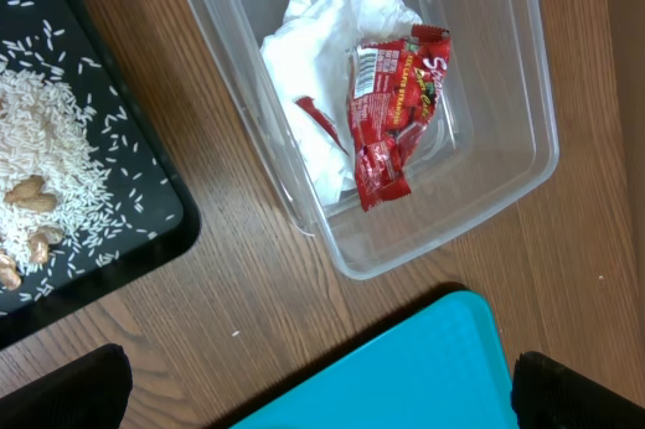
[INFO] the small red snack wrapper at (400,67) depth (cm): 26.7
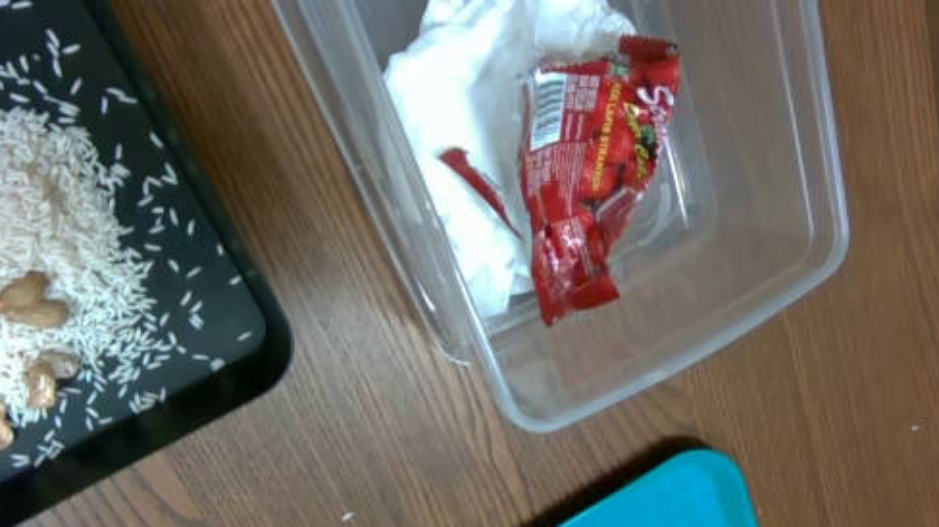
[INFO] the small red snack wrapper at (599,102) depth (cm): 26.7
